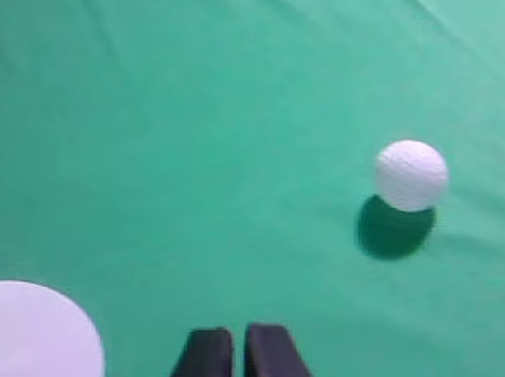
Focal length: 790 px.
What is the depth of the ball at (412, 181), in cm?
43.4
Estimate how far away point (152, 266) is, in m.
0.455
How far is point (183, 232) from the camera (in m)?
0.469
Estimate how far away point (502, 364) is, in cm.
38.3
